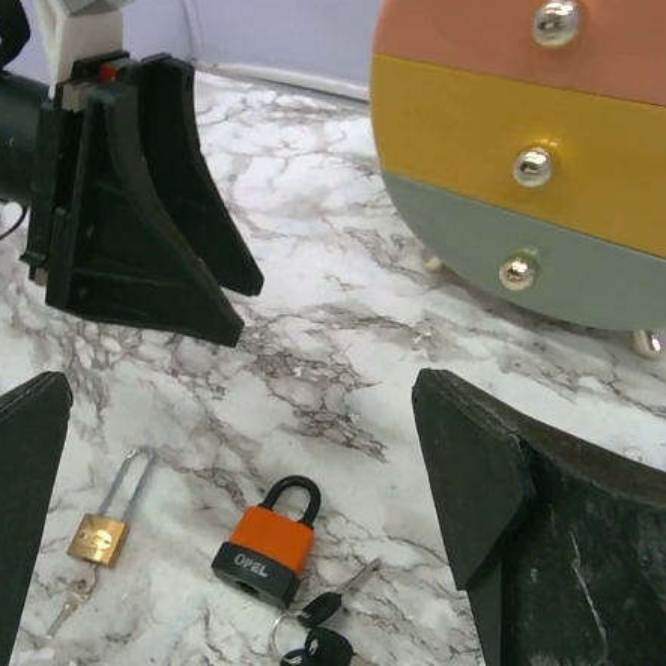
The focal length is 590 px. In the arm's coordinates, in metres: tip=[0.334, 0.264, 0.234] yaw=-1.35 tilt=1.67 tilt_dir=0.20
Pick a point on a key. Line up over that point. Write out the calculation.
Key: pixel (317, 612)
Where the gripper would land: (339, 632)
Error right in the image ~ -0.009 m
Error up in the image ~ 0.010 m
Image right, in the arm's axes = (cos(yaw), sin(yaw)) = (cos(-1.35), sin(-1.35)) = (0.219, -0.976)
Image up, in the arm's axes = (-sin(yaw), cos(yaw)) = (0.976, 0.219)
Move = error right * image right + error up * image up = -0.009 * (0.219, -0.976) + 0.010 * (0.976, 0.219) = (0.008, 0.011) m
Target = tip + move = (0.334, 0.264) + (0.008, 0.011) = (0.342, 0.275) m
Length of the move = sqrt(0.008**2 + 0.011**2) = 0.014 m
Lined up already (within 0.02 m)? 0.014 < 0.02, so yes
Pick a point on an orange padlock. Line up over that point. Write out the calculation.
Orange padlock: pixel (263, 557)
Where the gripper would land: (339, 632)
Error right in the image ~ -0.036 m
Error up in the image ~ 0.038 m
Image right, in the arm's axes = (cos(yaw), sin(yaw)) = (cos(-1.35), sin(-1.35)) = (0.219, -0.976)
Image up, in the arm's axes = (-sin(yaw), cos(yaw)) = (0.976, 0.219)
Move = error right * image right + error up * image up = -0.036 * (0.219, -0.976) + 0.038 * (0.976, 0.219) = (0.029, 0.043) m
Target = tip + move = (0.334, 0.264) + (0.029, 0.043) = (0.363, 0.307) m
Length of the move = sqrt(0.029**2 + 0.043**2) = 0.052 m
Lined up already (within 0.02 m)? 0.052 >= 0.02, so no
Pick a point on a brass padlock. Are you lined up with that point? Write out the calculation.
Brass padlock: pixel (96, 541)
Where the gripper would land: (339, 632)
Error right in the image ~ -0.140 m
Error up in the image ~ 0.061 m
Image right, in the arm's axes = (cos(yaw), sin(yaw)) = (cos(-1.35), sin(-1.35)) = (0.219, -0.976)
Image up, in the arm's axes = (-sin(yaw), cos(yaw)) = (0.976, 0.219)
Move = error right * image right + error up * image up = -0.140 * (0.219, -0.976) + 0.061 * (0.976, 0.219) = (0.029, 0.150) m
Target = tip + move = (0.334, 0.264) + (0.029, 0.150) = (0.363, 0.414) m
Length of the move = sqrt(0.029**2 + 0.150**2) = 0.153 m
Lined up (within 0.02 m)? 0.153 >= 0.02, so no
